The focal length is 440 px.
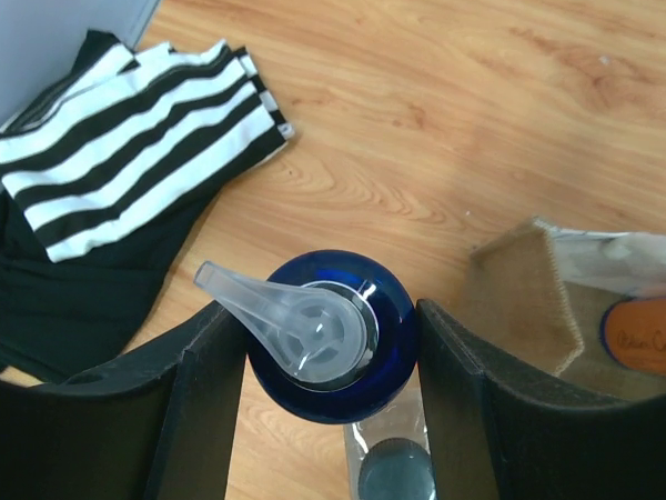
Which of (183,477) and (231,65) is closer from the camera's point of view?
(183,477)

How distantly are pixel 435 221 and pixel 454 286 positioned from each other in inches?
2.25

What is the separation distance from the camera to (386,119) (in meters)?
0.393

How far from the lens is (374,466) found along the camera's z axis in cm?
18.1

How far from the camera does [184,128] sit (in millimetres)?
364

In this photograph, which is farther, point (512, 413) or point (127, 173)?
point (127, 173)

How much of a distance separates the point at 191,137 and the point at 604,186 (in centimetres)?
35.0

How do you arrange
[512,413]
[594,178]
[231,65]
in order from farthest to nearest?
[231,65] → [594,178] → [512,413]

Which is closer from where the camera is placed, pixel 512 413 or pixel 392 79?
pixel 512 413

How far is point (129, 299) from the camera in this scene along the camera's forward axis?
37.2 centimetres

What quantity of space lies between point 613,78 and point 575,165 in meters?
0.088

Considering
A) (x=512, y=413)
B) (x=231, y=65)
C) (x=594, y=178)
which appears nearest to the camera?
(x=512, y=413)

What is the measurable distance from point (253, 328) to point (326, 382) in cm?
3.2

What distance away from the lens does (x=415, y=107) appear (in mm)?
392

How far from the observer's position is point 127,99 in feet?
1.262

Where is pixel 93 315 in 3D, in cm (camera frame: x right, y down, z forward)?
(-20.7, 5.6, 37.3)

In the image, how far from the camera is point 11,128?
0.389 m

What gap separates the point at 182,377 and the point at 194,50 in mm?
424

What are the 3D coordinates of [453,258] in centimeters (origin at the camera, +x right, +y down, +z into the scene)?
(10.2, 0.7, 36.7)

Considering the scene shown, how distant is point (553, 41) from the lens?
1.273 feet

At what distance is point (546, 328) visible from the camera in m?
0.217

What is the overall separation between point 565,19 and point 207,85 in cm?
33.1

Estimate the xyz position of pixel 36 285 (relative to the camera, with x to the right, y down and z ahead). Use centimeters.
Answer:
(-26.1, 3.1, 37.9)
